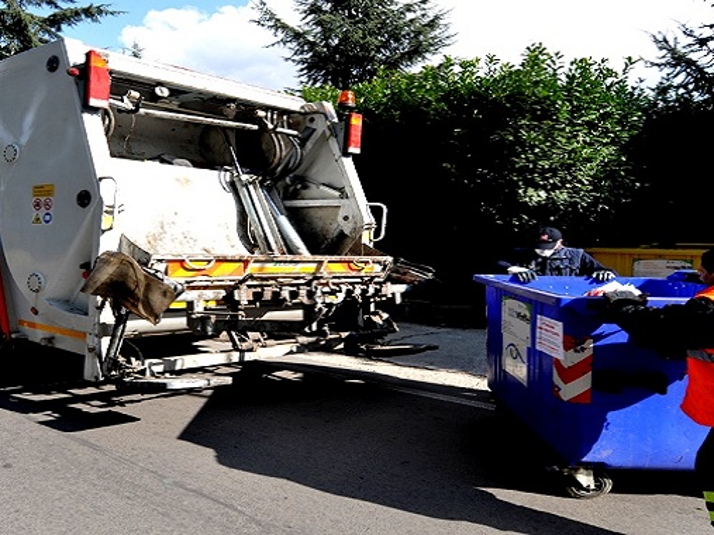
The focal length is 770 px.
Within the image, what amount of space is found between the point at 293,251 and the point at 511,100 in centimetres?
348

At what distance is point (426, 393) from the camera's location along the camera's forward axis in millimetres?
5891

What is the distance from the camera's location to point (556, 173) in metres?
8.35

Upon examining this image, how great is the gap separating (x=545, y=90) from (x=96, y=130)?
5.04 metres

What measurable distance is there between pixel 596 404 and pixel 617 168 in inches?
216

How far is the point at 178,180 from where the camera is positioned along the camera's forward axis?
565 cm

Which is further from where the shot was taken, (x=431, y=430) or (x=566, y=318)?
(x=431, y=430)

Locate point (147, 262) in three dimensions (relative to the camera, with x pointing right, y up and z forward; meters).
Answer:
(-1.19, 0.03, 4.28)

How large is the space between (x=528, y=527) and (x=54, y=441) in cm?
268

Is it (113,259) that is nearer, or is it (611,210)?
(113,259)

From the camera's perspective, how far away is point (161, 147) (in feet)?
19.6

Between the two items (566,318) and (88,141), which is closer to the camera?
(566,318)

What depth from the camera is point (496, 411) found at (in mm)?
5013

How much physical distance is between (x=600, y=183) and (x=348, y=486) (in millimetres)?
5762

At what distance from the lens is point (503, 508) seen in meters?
3.55

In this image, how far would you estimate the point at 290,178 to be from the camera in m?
6.37

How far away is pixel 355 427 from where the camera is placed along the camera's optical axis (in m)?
4.89

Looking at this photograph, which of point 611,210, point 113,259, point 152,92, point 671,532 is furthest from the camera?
point 611,210

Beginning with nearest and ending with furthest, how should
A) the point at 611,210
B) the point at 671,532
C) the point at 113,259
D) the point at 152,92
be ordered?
the point at 671,532
the point at 113,259
the point at 152,92
the point at 611,210

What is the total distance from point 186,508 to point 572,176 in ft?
20.3

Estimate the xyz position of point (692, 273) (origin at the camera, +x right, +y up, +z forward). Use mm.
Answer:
(1871, -36, 4461)

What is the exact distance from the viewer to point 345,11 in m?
18.5

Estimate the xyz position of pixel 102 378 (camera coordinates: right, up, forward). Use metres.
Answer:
(-1.50, -0.65, 4.43)
